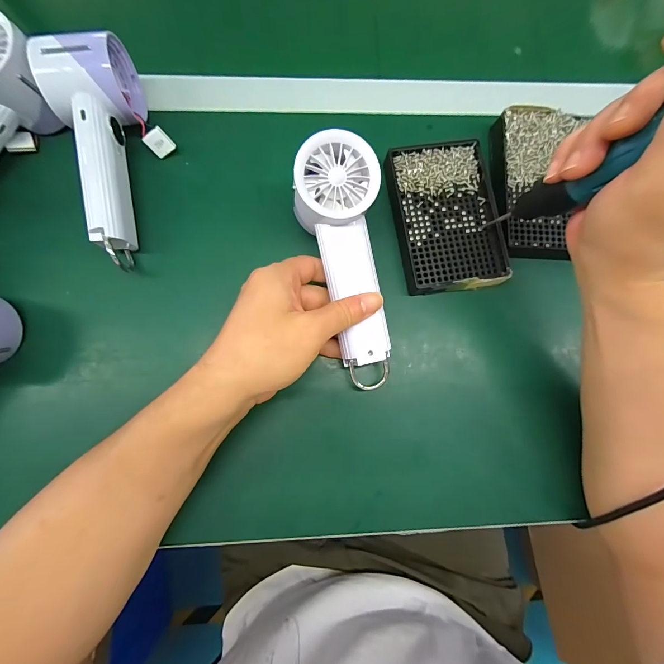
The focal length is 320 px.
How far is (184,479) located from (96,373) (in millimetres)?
134

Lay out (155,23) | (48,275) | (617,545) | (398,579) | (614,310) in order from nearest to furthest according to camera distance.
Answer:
1. (614,310)
2. (617,545)
3. (48,275)
4. (398,579)
5. (155,23)

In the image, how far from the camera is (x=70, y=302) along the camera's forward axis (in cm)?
28.3

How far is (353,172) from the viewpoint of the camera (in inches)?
9.78

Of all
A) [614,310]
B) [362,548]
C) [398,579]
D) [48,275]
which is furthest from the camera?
[362,548]

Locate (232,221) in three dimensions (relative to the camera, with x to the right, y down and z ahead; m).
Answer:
(-0.098, -0.109, 0.319)

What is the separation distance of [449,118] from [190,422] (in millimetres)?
363

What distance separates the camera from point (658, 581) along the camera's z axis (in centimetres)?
22.5

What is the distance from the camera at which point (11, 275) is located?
28.0cm

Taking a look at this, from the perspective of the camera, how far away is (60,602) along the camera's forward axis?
0.194 metres

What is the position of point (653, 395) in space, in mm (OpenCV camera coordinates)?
(209, 42, 210)

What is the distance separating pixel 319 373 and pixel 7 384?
0.272 metres

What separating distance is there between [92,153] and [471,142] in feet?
1.084

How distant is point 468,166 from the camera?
307mm

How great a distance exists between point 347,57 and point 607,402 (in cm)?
127.5

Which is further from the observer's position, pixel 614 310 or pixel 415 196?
pixel 415 196

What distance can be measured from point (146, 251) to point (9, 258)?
11.5cm

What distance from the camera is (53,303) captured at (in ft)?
0.918

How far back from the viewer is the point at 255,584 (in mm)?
398

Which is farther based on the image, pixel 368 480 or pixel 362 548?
pixel 362 548

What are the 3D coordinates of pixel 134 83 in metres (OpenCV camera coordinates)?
(-0.185, -0.233, 0.303)

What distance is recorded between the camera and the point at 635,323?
0.657ft

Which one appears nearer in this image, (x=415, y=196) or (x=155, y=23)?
(x=415, y=196)
